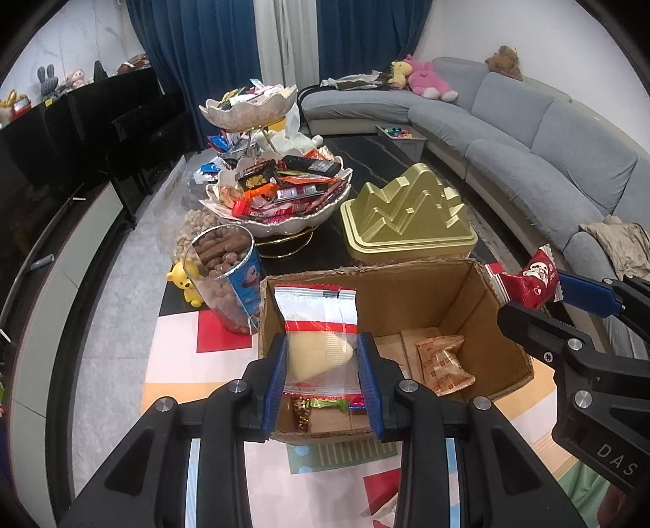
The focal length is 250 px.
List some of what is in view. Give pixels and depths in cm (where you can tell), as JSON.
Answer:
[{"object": "open cardboard box", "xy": [422, 293], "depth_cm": 27.1}, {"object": "gold tin", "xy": [406, 219], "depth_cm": 31.1}, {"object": "clear packet", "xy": [319, 325]}]

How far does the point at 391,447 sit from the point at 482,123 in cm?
183.8

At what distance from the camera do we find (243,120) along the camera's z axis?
1.165 feet

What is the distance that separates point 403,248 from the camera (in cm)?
31.7

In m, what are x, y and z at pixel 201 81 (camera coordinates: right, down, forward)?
(-1.091, -1.760, 1.549)

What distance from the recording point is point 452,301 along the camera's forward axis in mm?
291

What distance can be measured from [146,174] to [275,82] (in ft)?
4.584

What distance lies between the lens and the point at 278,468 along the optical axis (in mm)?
236

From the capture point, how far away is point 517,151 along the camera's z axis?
83.1 centimetres

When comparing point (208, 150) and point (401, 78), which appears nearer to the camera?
point (401, 78)

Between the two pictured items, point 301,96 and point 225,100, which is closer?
point 225,100

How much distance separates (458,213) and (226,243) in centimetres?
33.1

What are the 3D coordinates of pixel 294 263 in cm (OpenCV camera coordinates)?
(-5.0, -2.3, 45.3)

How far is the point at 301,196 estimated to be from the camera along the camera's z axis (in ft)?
1.279

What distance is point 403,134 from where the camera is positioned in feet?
4.755

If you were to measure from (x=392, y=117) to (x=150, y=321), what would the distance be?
1896 mm

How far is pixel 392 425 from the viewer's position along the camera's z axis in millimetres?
64
